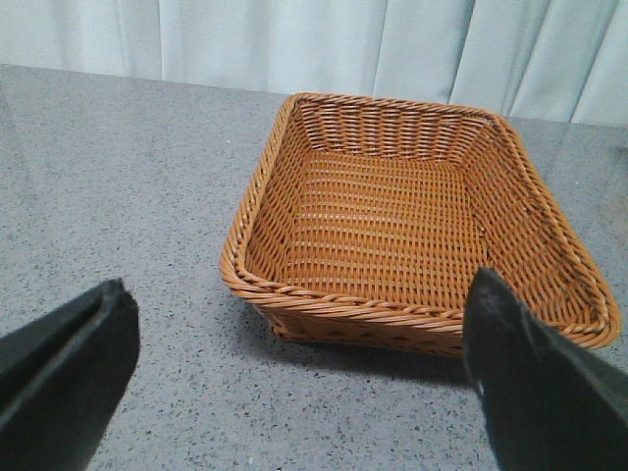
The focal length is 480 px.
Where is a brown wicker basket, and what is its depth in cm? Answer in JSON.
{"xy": [378, 201], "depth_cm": 46.8}
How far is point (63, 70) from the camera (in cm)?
72.6
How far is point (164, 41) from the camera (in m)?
0.687
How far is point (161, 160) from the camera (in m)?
0.524
